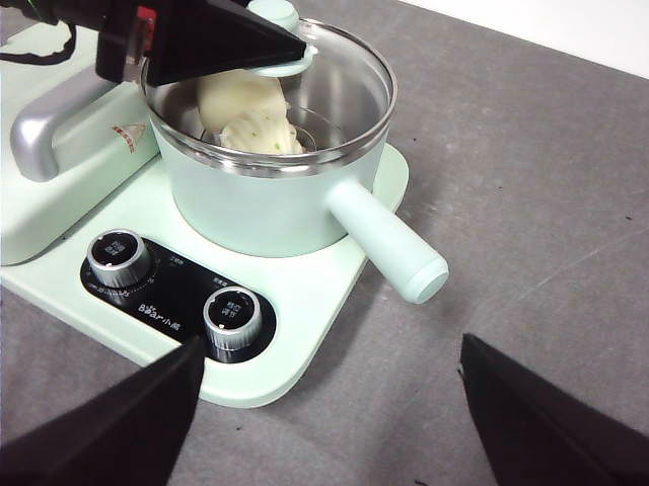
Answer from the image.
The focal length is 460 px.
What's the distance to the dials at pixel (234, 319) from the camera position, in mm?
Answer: 265 mm
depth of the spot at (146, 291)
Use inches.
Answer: 11.3 in
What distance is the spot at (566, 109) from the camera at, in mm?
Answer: 551 mm
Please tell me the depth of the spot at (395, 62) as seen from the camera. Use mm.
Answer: 581 mm
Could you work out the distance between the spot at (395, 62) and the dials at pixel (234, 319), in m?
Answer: 0.439 m
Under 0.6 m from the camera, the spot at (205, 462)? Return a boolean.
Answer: true
